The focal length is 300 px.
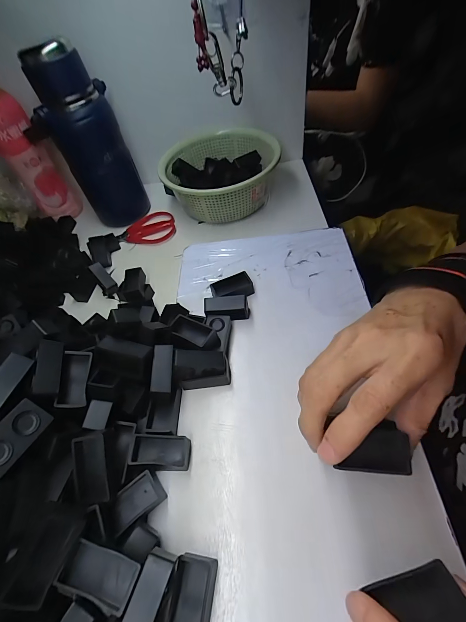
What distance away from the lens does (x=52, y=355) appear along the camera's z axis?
0.220 meters

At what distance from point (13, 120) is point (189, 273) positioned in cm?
33.8

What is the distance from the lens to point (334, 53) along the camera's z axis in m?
0.674

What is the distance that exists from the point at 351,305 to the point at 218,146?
1.196 feet

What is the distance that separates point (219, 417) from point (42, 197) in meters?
0.468

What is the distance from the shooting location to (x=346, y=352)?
0.178 m

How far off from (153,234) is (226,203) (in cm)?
12.7

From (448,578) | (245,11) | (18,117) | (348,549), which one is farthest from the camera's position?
(18,117)

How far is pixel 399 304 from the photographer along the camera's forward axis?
0.201 meters

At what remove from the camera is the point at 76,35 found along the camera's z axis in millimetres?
401

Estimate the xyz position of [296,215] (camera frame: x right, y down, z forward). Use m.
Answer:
(0.104, -0.157, 0.482)

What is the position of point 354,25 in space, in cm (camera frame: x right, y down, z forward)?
(24.9, -58.6, 60.6)

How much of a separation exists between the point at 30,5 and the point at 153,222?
29.5cm

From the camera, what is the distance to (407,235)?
0.816 metres

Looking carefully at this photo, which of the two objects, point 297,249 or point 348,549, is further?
point 297,249

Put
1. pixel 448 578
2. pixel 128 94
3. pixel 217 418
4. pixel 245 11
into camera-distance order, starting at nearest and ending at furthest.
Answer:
pixel 448 578, pixel 217 418, pixel 245 11, pixel 128 94

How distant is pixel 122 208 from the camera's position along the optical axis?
46.8cm

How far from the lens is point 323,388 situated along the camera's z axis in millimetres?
173

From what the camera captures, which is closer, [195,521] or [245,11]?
[195,521]

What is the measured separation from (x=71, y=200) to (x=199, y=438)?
0.472 meters

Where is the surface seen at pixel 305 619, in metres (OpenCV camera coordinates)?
(0.042, 0.180, 0.173)

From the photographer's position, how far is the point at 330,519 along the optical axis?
203mm

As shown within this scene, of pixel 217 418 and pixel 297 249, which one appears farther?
pixel 297 249
